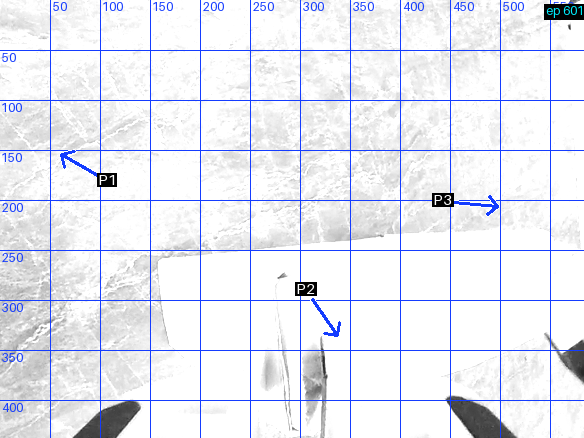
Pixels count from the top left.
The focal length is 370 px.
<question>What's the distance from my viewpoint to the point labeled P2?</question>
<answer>9 centimeters.</answer>
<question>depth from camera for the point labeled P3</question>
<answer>35 centimeters.</answer>
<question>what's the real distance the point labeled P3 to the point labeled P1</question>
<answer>36 centimeters.</answer>
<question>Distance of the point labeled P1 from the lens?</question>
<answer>15 centimeters.</answer>
